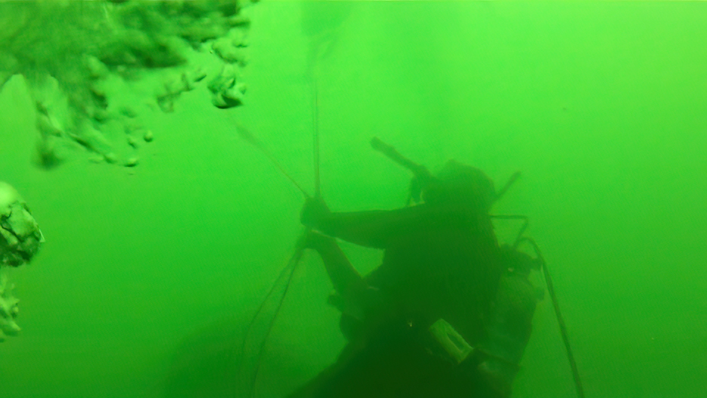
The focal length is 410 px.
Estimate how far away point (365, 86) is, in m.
1.57
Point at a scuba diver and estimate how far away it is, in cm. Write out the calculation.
Position in the image: (426, 293)
Endpoints: (419, 396), (426, 168)
Span in pixels = √((426 − 419)² + (396 − 168)²) = 228 px
Physical span ≈ 77.0 cm
Distance = focal length × physical span / span in pixels = 410 × 77.0 / 228 = 138.5 cm
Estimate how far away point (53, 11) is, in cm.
139.7
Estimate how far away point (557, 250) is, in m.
1.46
